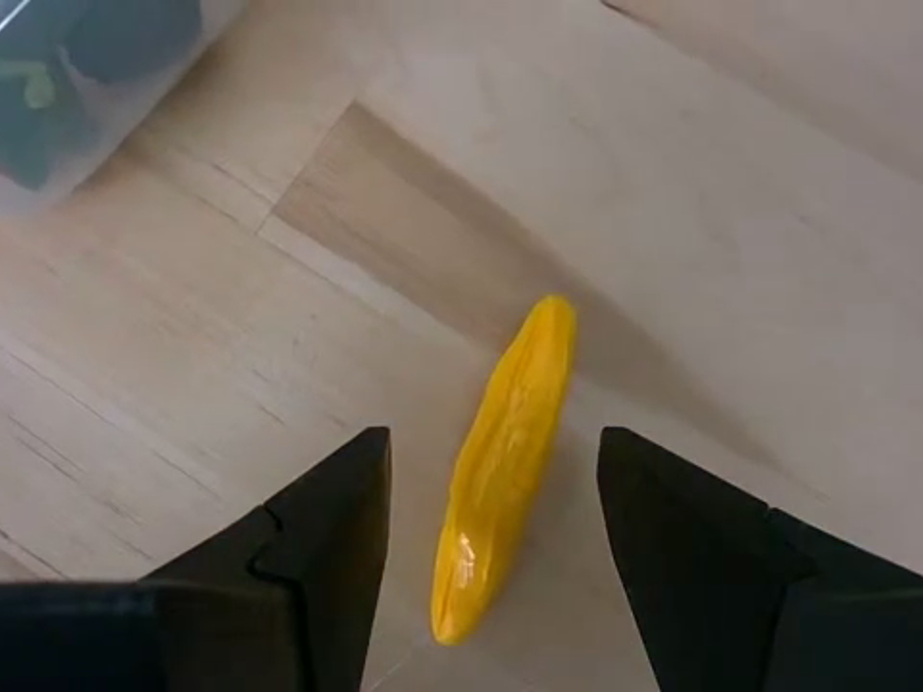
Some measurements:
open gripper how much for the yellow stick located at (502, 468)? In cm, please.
around 1.5 centimeters

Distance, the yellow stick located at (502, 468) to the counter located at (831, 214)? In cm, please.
around 9.3 centimeters

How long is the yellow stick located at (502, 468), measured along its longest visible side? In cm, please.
around 6.7 centimeters

